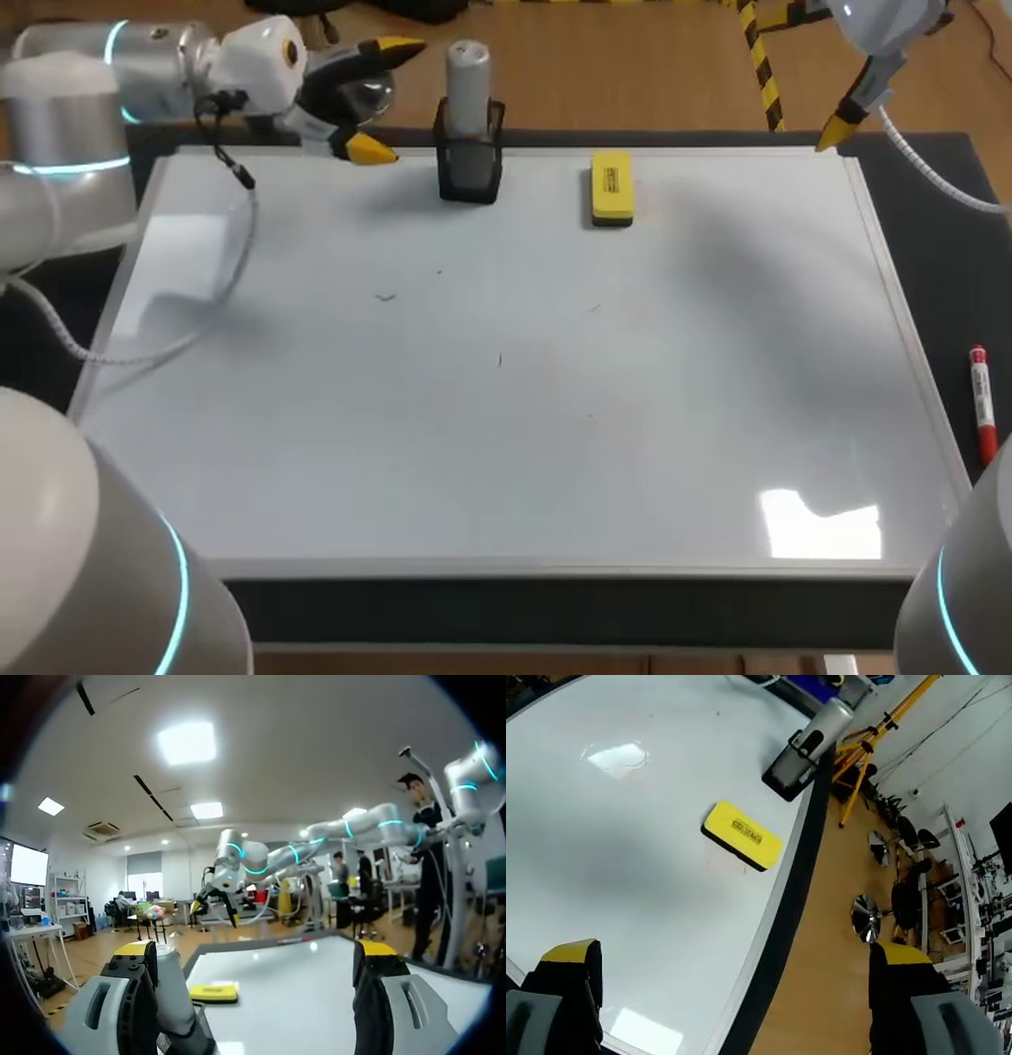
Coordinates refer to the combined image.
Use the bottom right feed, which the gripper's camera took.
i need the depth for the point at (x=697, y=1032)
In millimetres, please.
214 millimetres from the camera.

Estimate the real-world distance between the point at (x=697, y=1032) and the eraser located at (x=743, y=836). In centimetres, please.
Around 25.4 centimetres.

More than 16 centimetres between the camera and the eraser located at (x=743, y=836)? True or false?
True

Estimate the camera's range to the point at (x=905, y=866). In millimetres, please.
Looks like 2300 millimetres.

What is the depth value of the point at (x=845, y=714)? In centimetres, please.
28.4 centimetres or so.

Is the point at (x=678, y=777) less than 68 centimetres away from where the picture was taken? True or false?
True

